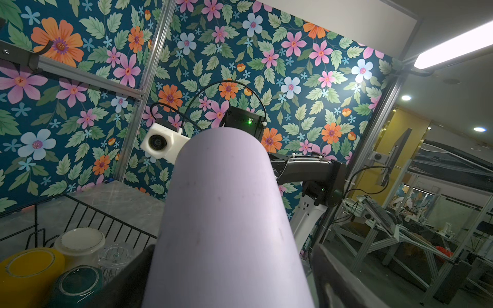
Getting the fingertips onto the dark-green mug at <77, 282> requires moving 24.2 centimeters to the left, 19.4 centimeters down and 9.6 centimeters forward.
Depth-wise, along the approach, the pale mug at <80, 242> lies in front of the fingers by 18.4 centimeters.
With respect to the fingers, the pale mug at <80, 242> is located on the left.
